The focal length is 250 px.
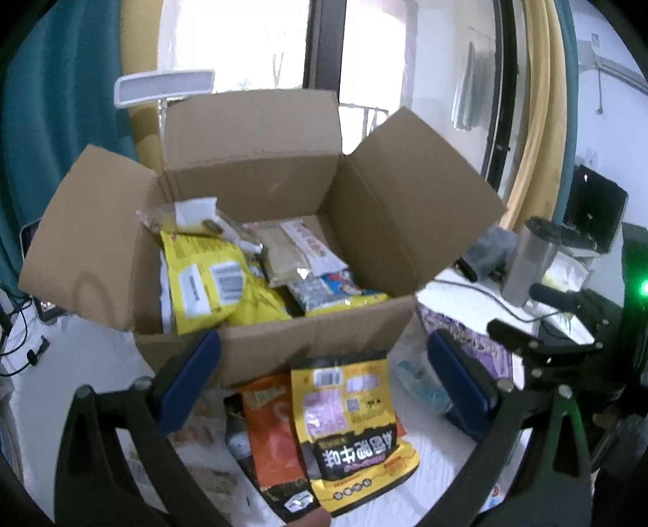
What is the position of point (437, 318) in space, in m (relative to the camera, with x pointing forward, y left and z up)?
(0.331, -0.168, -0.082)

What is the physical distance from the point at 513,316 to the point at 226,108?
57.9 cm

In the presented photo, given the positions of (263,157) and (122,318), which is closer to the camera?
(122,318)

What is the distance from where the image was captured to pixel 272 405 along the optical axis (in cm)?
19.8

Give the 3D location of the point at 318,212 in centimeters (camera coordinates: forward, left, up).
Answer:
(42.9, 0.7, 8.7)

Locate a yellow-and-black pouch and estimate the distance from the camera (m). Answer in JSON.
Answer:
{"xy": [348, 425], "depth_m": 0.194}

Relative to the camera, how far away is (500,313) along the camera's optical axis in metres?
0.354

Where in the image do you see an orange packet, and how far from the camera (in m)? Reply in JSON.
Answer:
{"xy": [271, 437], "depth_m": 0.179}

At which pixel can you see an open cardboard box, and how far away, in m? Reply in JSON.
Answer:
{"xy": [283, 336], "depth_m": 0.190}

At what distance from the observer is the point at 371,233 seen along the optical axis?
1.021ft

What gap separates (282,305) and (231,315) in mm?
91

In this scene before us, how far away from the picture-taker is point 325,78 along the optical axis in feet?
1.422

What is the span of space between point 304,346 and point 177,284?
0.118 m

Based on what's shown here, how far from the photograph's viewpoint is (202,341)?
9.5 centimetres

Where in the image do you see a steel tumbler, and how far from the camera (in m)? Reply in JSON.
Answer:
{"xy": [531, 259], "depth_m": 0.316}

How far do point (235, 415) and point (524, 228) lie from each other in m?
0.499

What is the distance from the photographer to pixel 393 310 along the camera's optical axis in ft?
0.732

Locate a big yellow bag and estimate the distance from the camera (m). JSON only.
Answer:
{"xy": [211, 279], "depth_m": 0.180}

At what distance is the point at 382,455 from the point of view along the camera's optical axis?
171mm

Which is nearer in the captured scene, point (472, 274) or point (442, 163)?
point (442, 163)

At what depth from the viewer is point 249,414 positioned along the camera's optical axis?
0.628 feet

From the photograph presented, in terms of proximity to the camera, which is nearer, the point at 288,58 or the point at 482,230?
the point at 482,230
